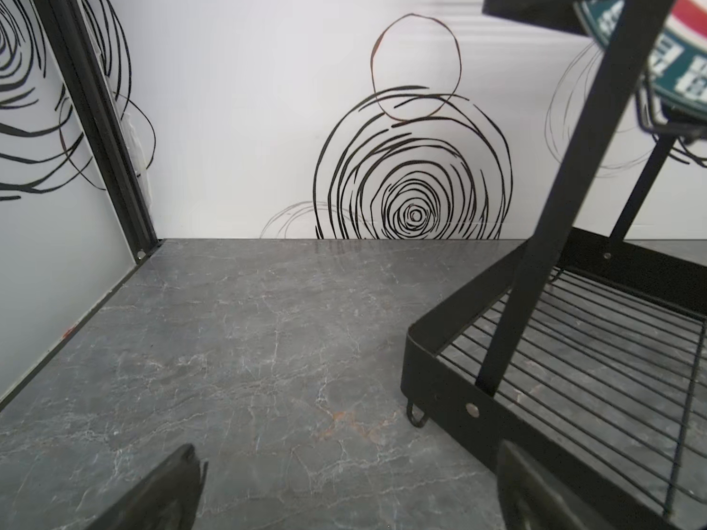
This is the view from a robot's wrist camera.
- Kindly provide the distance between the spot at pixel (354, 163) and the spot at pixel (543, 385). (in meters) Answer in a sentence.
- The spot at pixel (354, 163) and the spot at pixel (543, 385) are 0.362 m apart.
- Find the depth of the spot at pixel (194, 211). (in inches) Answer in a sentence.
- The distance between the lens and the spot at pixel (194, 211) is 20.1 in.
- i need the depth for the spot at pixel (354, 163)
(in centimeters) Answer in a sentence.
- From where the picture was taken, the spot at pixel (354, 163) is about 48.8 cm away.
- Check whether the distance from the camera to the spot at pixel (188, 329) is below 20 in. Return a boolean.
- true
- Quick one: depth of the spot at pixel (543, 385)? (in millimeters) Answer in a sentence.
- The spot at pixel (543, 385) is at a depth of 264 mm.
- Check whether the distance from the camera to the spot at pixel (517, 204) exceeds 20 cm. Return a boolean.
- true
